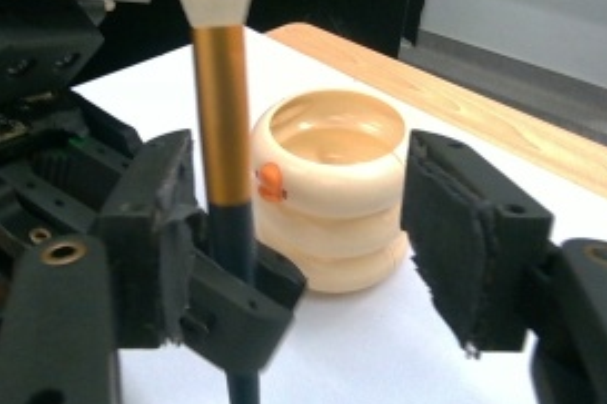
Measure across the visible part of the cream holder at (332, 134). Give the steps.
True span ≈ 12.5 cm
Edges: (330, 89), (330, 291)
Apparent span = 291 - 89 = 202 px
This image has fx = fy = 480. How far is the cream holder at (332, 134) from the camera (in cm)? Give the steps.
Depth = focal length × true span / apparent span = 480 × 12.5 / 202 = 29.7 cm
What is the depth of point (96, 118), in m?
0.181
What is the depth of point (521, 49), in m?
1.656
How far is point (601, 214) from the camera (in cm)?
33.8
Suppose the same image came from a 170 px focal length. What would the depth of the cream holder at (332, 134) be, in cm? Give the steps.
Depth = focal length × true span / apparent span = 170 × 12.5 / 202 = 10.5 cm
